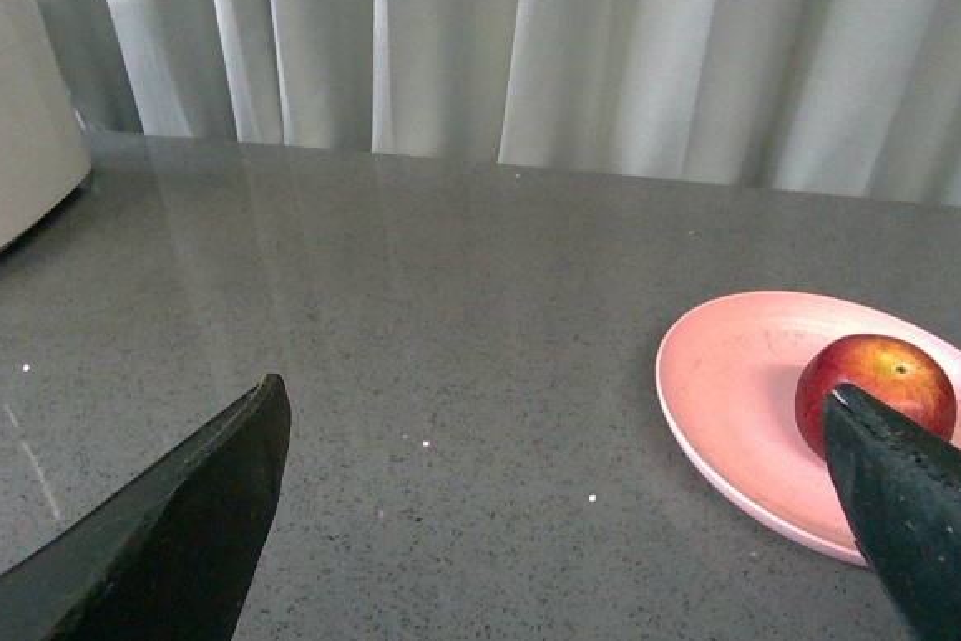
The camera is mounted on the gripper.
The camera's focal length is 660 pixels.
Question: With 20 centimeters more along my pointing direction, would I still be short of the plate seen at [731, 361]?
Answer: Yes

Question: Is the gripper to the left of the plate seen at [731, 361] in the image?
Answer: Yes

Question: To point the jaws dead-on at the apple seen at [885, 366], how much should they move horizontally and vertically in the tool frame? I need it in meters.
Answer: The in-plane displacement from the gripper axis to the apple seen at [885, 366] amounts to 0.21 meters to the right and 0.16 meters down.

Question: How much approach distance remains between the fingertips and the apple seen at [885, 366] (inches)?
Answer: Around 8 inches forward.

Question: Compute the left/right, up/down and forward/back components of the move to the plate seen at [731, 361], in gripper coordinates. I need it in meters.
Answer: Using the gripper's own axes, the move from the fingertips to the plate seen at [731, 361] is 0.16 meters to the right, 0.23 meters down and 0.30 meters forward.

